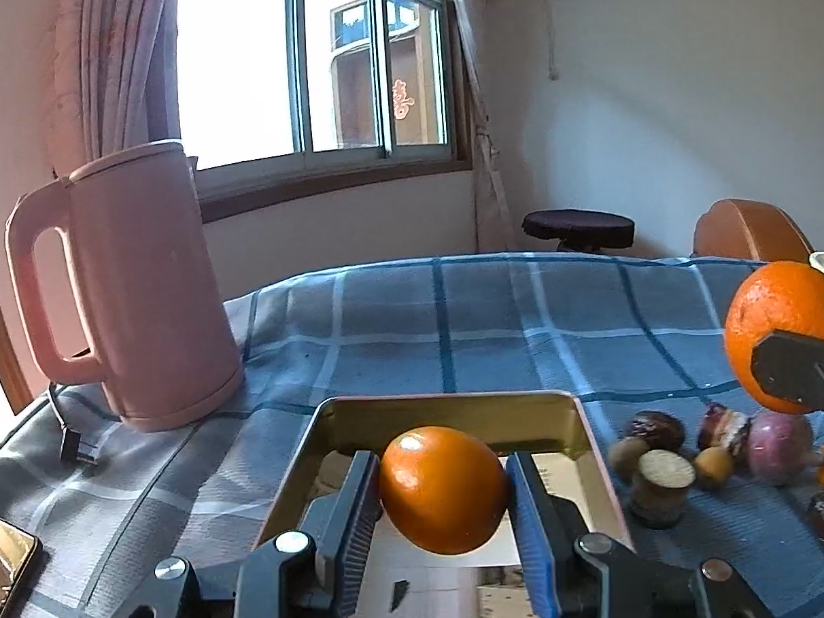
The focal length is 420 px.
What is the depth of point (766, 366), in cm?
8.8
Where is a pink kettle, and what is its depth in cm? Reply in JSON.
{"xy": [127, 216], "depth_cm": 23.6}
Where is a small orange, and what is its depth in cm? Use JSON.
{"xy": [444, 486], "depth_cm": 10.1}
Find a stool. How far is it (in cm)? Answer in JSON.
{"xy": [580, 231], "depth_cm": 198.5}
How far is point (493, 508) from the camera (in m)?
0.104
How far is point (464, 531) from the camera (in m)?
0.100
